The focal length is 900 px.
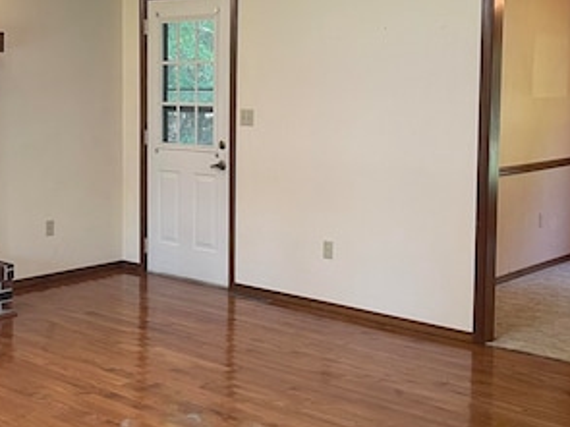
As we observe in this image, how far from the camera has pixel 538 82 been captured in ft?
23.1

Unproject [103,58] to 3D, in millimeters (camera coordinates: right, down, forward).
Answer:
(-1327, -1132, 6407)

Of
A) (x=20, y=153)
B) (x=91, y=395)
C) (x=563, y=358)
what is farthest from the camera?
(x=20, y=153)

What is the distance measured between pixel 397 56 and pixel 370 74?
0.66 feet

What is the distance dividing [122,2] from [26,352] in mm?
2980

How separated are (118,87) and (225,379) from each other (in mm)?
2960

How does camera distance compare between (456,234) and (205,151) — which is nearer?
(456,234)

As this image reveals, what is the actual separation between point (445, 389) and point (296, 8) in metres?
2.52

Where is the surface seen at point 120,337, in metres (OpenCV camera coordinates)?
(-0.91, 0.69, 4.96)

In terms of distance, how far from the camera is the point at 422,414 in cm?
405

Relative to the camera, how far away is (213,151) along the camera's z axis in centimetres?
616

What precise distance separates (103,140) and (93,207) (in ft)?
1.65

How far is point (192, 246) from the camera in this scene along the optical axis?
6.35m

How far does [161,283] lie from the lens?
631cm

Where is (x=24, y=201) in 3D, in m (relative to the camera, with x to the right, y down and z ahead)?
(-1.77, -0.07, 5.94)

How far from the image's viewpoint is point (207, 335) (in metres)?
5.08

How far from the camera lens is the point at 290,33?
5666mm

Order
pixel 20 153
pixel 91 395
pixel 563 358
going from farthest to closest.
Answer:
1. pixel 20 153
2. pixel 563 358
3. pixel 91 395

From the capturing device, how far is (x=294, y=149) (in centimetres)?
574

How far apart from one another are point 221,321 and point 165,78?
1979 millimetres

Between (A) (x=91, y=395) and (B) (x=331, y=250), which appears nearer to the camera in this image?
(A) (x=91, y=395)

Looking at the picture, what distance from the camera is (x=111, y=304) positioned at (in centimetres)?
567
